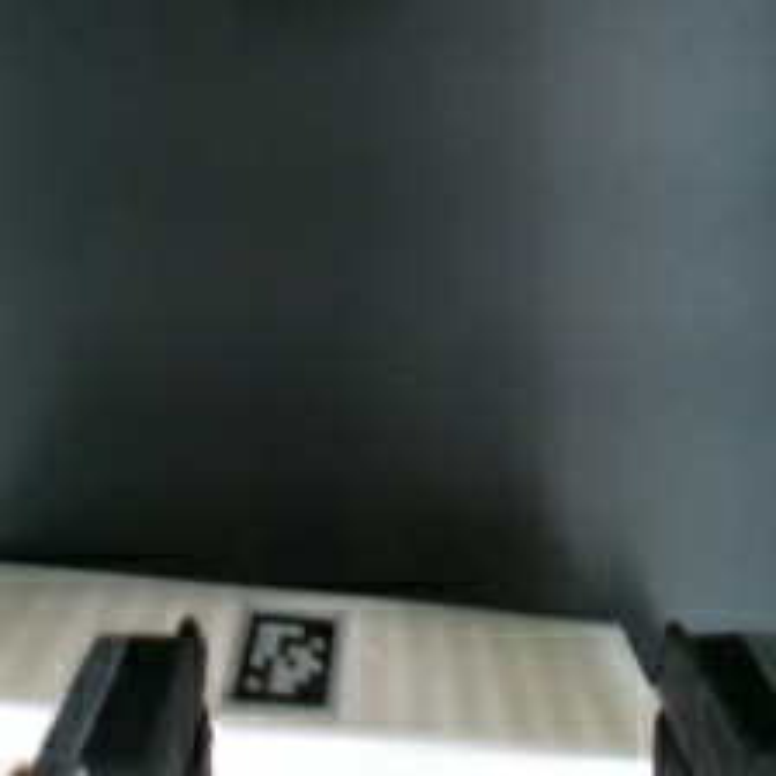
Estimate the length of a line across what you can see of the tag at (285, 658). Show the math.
True size ~ 1.9 cm
Opposite edges: (244, 654), (330, 664)
Apparent size = sqrt((330 - 244)**2 + (664 - 654)**2) = 87 px
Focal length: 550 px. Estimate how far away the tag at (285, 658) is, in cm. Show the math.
Depth = focal length * true size / apparent size = 550 * 1.9 / 87 = 12.0 cm
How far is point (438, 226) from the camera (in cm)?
12.6
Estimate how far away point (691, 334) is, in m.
0.132
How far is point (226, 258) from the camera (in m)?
0.126
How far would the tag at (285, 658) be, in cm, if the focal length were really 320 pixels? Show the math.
Depth = focal length * true size / apparent size = 320 * 1.9 / 87 = 7.0 cm
